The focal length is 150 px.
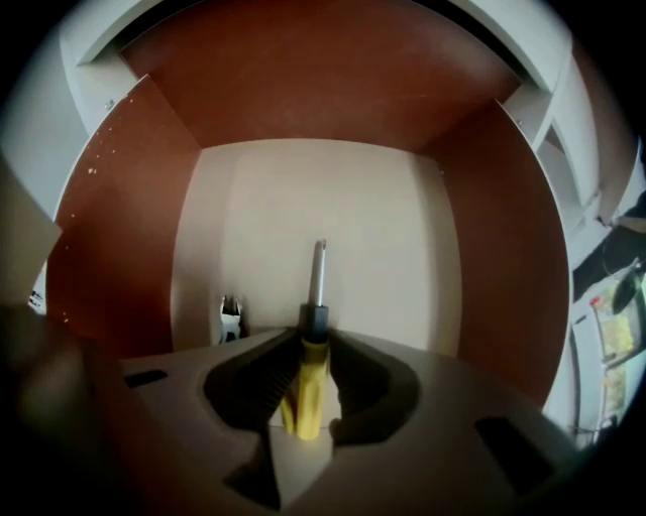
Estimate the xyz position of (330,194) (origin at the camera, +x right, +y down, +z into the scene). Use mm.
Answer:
(11, -56, 126)

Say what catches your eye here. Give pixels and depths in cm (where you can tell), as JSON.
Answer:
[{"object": "drawer", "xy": [111, 232]}, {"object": "screwdriver", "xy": [317, 302], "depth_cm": 10.6}]

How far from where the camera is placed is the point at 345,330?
107mm

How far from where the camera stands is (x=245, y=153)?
13.1cm

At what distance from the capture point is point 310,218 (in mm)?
122

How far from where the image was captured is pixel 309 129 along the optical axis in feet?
0.417

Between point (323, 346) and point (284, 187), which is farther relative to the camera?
point (284, 187)

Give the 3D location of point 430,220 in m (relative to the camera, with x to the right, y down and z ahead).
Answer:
(0.105, -0.036, 0.122)

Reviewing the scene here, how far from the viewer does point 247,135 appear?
126 millimetres

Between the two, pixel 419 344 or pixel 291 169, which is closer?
pixel 419 344

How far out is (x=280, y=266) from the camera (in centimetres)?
11.5

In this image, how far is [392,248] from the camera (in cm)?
11.8

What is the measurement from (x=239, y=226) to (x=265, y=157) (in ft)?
0.247

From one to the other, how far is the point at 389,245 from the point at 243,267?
119mm

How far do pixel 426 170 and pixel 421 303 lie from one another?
0.137 meters

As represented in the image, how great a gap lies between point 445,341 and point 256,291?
17.1 cm

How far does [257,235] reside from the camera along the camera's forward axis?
0.118 metres
